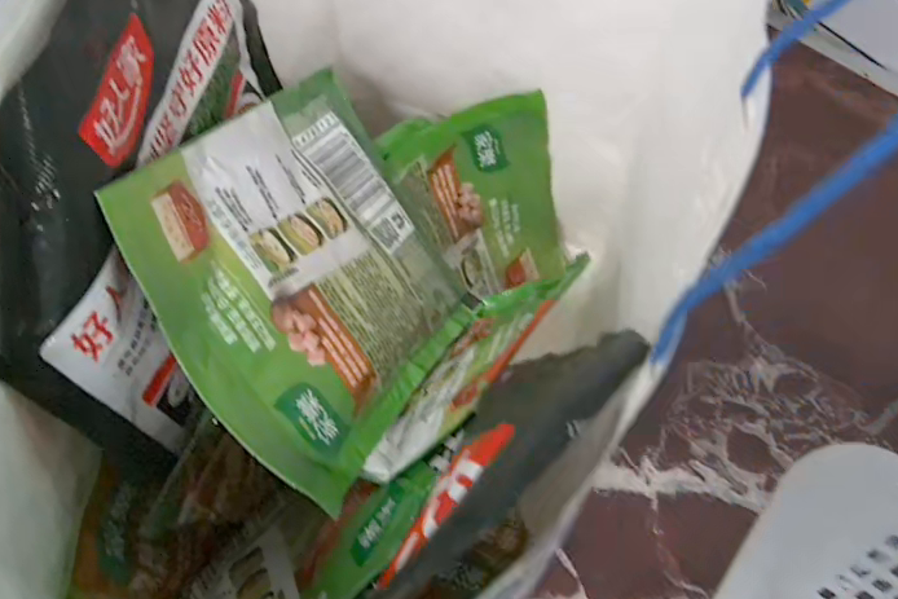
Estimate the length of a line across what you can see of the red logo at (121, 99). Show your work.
True span ≈ 4.2 cm
Edge pixels: (100, 155), (147, 35)
Span in pixels = √((147 − 100)² + (155 − 35)²) = 129 px
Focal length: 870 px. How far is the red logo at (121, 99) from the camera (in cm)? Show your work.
Depth = focal length × true span ÷ span in pixels = 870 × 4.2 ÷ 129 = 28.3 cm
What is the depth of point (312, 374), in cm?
32.8
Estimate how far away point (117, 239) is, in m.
0.278
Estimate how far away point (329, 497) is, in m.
0.314
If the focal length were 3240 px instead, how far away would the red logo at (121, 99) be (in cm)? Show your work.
Depth = focal length × true span ÷ span in pixels = 3240 × 4.2 ÷ 129 = 105.5 cm
